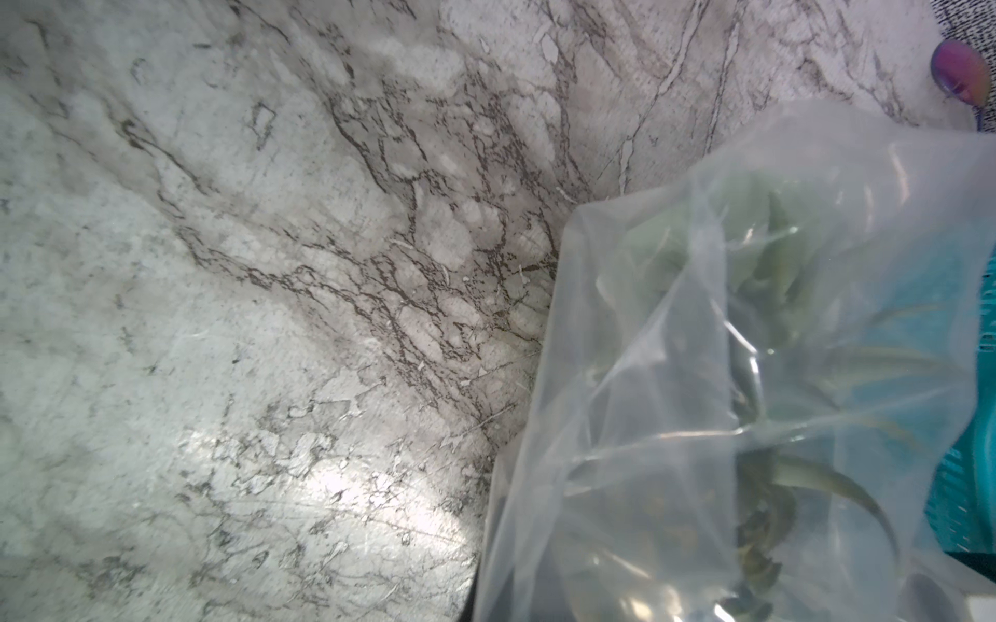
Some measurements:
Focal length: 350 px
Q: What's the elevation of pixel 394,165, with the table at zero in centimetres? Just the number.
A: 0.0
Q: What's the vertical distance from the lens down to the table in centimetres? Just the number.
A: 17.2
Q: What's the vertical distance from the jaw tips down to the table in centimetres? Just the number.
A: 9.1
